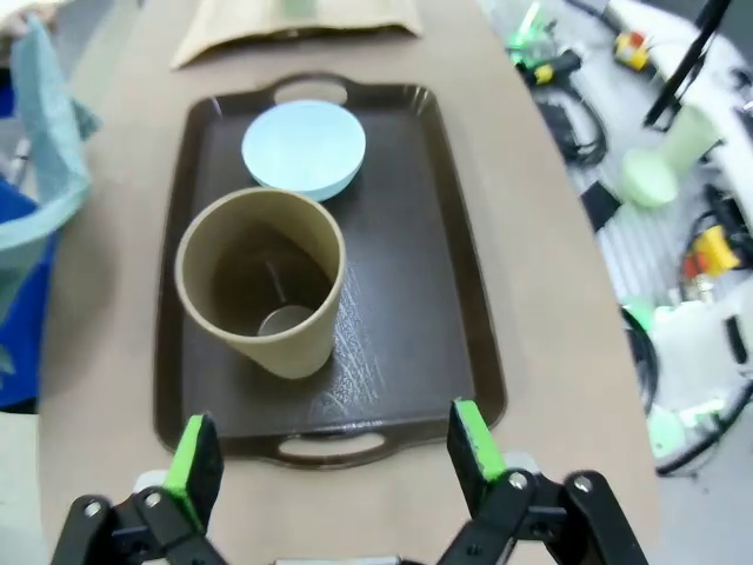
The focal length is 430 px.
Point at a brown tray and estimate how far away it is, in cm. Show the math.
Location: (414, 341)
Endpoints: (159, 306), (470, 238)
Span in the image = sqrt((470 - 159)^2 + (306 - 238)^2) = 318 px
True span: about 28.6 cm
Depth = focal length * true span / span in the image = 430 * 28.6 / 318 = 38.7 cm
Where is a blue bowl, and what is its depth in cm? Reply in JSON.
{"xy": [304, 147], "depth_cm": 37.6}
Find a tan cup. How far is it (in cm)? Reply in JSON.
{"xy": [260, 261], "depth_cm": 28.7}
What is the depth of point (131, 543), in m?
0.087
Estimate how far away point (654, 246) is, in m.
0.601
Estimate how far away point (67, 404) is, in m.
0.321
